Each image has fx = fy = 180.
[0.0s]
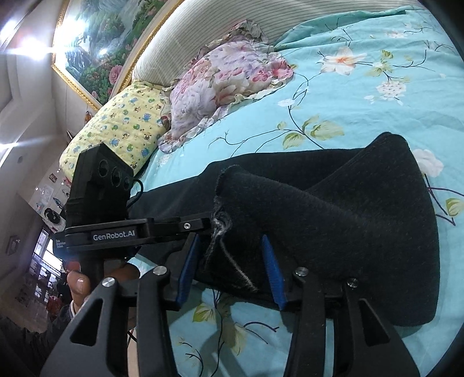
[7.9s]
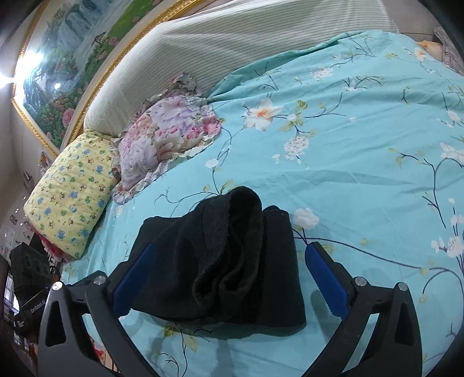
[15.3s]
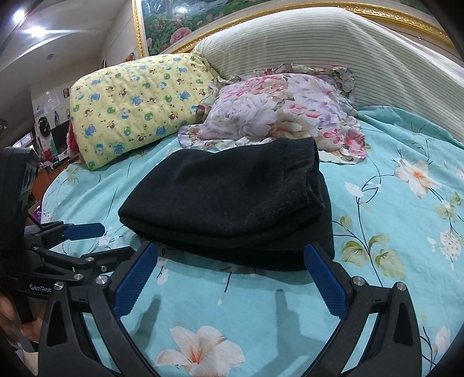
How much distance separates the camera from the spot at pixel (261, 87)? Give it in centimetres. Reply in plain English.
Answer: The depth of the spot at pixel (261, 87) is 40.6 centimeters.
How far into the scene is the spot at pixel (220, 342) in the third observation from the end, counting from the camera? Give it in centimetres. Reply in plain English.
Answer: The distance from the camera to the spot at pixel (220, 342) in the third observation from the end is 11.4 centimeters.
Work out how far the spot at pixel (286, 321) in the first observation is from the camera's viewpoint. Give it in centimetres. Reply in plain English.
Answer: The spot at pixel (286, 321) in the first observation lies at roughly 9.5 centimeters from the camera.
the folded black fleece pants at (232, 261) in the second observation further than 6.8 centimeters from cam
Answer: Yes.
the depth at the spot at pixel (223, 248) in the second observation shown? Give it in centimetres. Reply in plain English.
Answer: The spot at pixel (223, 248) in the second observation shown has a depth from the camera of 13.1 centimeters.
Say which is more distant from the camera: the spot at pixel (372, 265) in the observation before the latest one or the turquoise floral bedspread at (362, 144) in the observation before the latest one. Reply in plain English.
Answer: Comparing the spot at pixel (372, 265) in the observation before the latest one with the turquoise floral bedspread at (362, 144) in the observation before the latest one, the object at greater depth is the turquoise floral bedspread at (362, 144) in the observation before the latest one.
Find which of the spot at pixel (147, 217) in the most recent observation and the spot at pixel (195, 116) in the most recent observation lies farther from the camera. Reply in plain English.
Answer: Given the spot at pixel (147, 217) in the most recent observation and the spot at pixel (195, 116) in the most recent observation, the farther one from the lens is the spot at pixel (195, 116) in the most recent observation.
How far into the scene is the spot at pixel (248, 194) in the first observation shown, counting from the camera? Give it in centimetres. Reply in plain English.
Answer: From where the picture was taken, the spot at pixel (248, 194) in the first observation shown is about 12.6 centimeters away.
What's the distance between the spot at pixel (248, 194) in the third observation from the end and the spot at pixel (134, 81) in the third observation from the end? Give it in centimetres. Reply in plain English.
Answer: The Euclidean distance from the spot at pixel (248, 194) in the third observation from the end to the spot at pixel (134, 81) in the third observation from the end measures 82.5 centimeters.
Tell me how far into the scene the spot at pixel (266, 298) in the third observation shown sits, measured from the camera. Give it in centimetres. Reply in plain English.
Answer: The estimated depth of the spot at pixel (266, 298) in the third observation shown from the camera is 13.4 centimeters.
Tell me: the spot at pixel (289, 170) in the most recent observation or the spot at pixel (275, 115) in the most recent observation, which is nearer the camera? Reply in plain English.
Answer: Of the spot at pixel (289, 170) in the most recent observation and the spot at pixel (275, 115) in the most recent observation, the one in front from the camera's view is the spot at pixel (289, 170) in the most recent observation.
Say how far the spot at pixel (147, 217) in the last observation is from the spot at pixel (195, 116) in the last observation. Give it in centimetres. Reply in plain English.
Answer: The 3D distance between the spot at pixel (147, 217) in the last observation and the spot at pixel (195, 116) in the last observation comes to 42.6 centimeters.
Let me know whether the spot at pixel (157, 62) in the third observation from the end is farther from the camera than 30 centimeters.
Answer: Yes.
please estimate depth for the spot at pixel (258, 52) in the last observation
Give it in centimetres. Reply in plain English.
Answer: The range from the camera to the spot at pixel (258, 52) in the last observation is 41.7 centimeters.
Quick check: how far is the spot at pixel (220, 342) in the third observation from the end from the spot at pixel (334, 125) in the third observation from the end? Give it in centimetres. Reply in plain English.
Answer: The spot at pixel (220, 342) in the third observation from the end and the spot at pixel (334, 125) in the third observation from the end sit about 25.5 centimeters from each other.
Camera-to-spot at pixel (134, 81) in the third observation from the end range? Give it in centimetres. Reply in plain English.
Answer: The distance between the lens and the spot at pixel (134, 81) in the third observation from the end is 60.5 centimeters.
